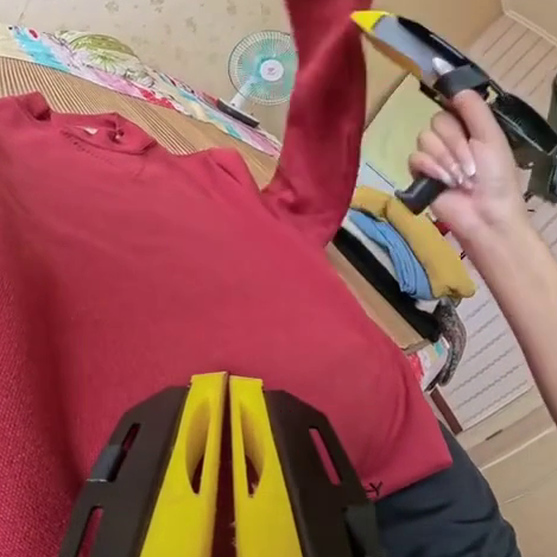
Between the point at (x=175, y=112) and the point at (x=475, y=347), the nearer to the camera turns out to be the point at (x=175, y=112).
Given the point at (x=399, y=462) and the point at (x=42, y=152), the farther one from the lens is the point at (x=399, y=462).
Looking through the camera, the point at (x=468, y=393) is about 116.6 in away.
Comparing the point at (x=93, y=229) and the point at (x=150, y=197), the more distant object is the point at (x=150, y=197).
